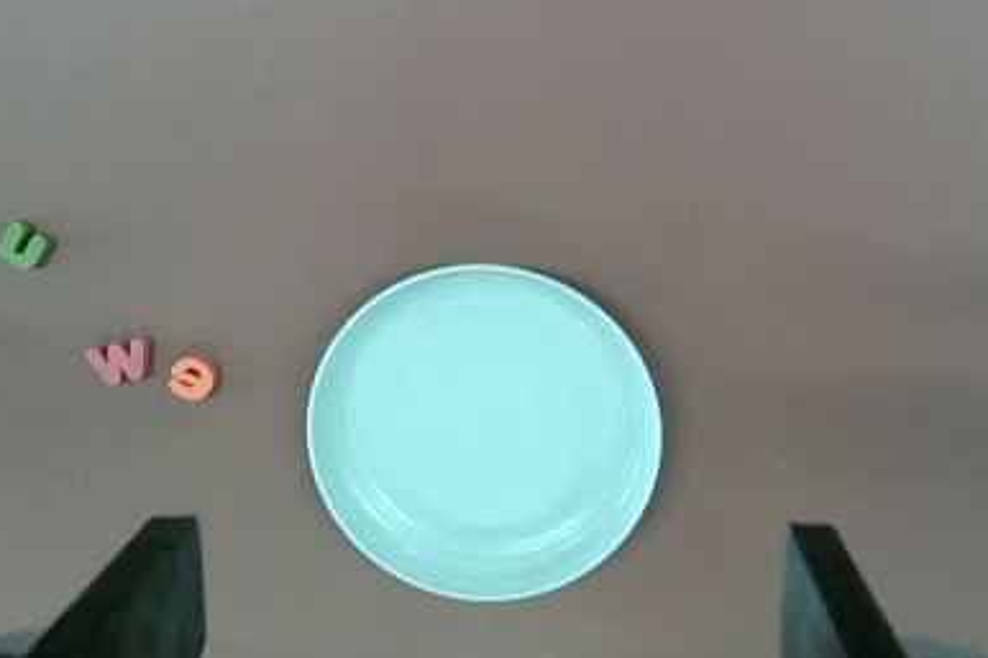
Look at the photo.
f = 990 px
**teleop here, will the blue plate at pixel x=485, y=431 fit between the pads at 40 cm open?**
Yes

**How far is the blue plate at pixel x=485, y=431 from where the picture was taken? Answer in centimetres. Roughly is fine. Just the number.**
57

